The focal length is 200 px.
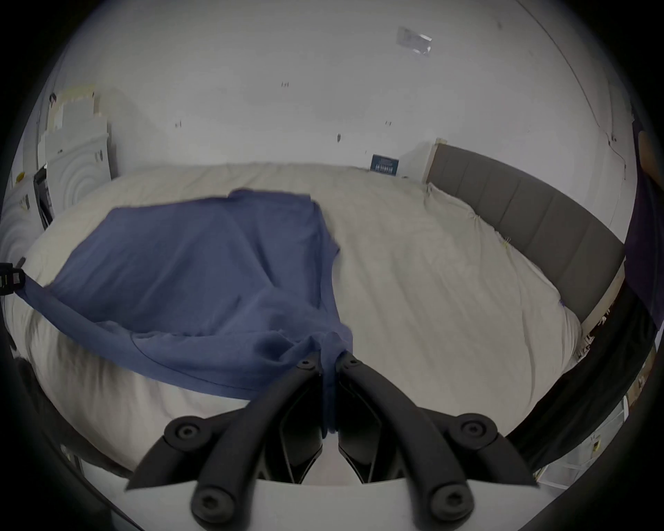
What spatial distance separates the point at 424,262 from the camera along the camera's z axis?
373mm

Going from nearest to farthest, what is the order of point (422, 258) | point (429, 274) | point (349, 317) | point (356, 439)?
point (356, 439), point (349, 317), point (429, 274), point (422, 258)

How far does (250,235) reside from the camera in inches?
11.73

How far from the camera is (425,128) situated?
94.4 centimetres

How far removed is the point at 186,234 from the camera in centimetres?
27.5

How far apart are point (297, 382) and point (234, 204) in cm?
38.4

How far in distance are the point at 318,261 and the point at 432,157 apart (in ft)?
3.85

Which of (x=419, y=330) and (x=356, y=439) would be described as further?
(x=419, y=330)

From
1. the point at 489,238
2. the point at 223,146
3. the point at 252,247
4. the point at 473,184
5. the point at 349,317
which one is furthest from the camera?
the point at 223,146

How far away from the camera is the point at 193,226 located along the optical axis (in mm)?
291

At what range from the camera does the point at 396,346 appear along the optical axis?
0.22 m

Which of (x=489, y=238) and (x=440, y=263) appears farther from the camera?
(x=489, y=238)

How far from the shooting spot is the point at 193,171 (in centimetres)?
68.5

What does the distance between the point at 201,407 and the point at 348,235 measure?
366 millimetres

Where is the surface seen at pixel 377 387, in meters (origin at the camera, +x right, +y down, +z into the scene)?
(0.017, 0.047, 0.066)

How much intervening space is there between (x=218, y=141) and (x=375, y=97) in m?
0.93

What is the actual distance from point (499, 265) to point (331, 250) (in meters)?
0.48

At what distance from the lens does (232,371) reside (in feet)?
0.45

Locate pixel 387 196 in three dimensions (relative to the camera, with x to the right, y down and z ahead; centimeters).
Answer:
(19.6, -24.7, 65.5)

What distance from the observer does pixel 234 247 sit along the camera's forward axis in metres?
0.27

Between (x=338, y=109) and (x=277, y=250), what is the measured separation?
102.6cm

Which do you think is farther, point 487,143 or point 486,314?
point 487,143

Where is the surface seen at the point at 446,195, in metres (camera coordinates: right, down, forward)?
(0.541, -0.332, 0.792)
